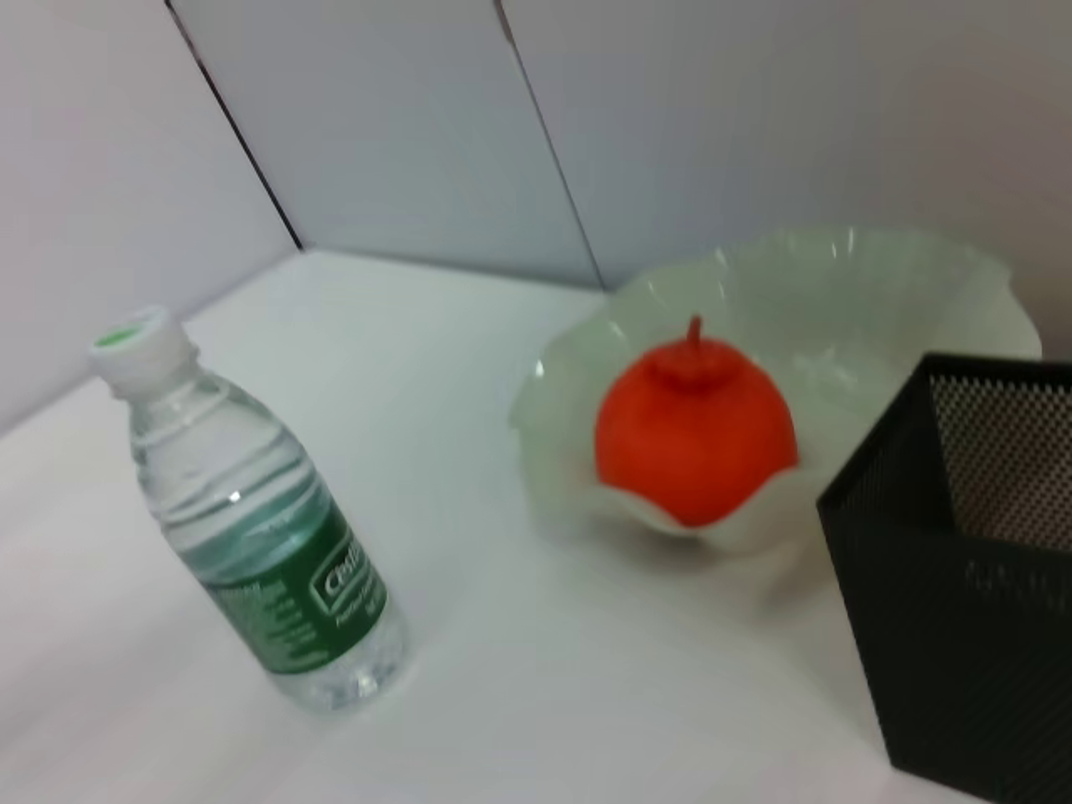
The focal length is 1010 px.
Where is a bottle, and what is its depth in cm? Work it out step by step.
Location: (253, 521)
Edge pixels: (128, 320), (363, 703)
Span in the image = sqrt((363 - 128)^2 + (703 - 320)^2) = 449 px
Actual span ≈ 17.9 cm
Depth = focal length * actual span / span in the image = 1010 * 17.9 / 449 = 40.3 cm
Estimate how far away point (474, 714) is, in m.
0.40
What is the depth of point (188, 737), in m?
0.44
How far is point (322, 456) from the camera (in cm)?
61.0
